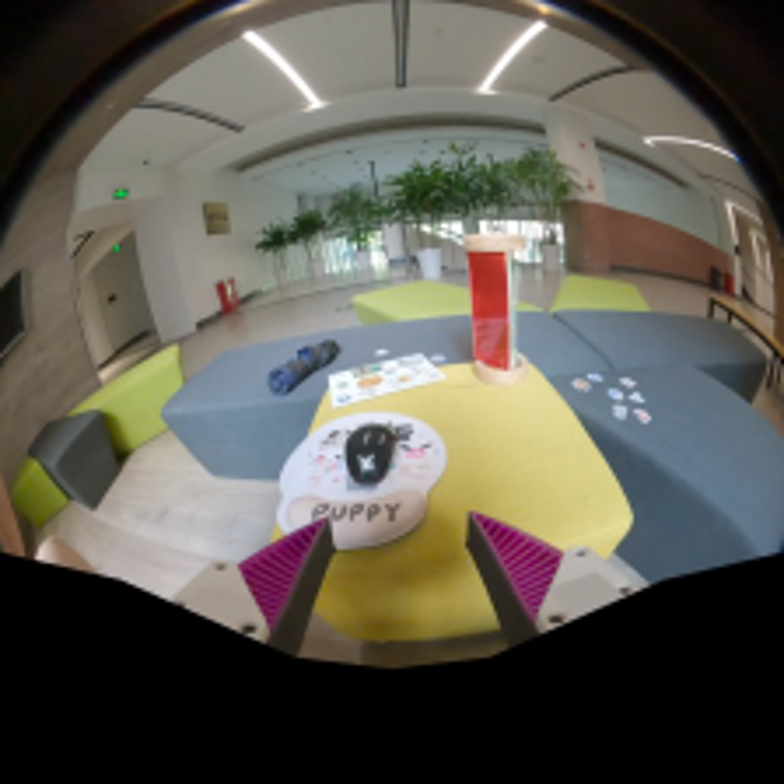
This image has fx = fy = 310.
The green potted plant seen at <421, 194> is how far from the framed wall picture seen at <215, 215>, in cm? About 378.5 cm.
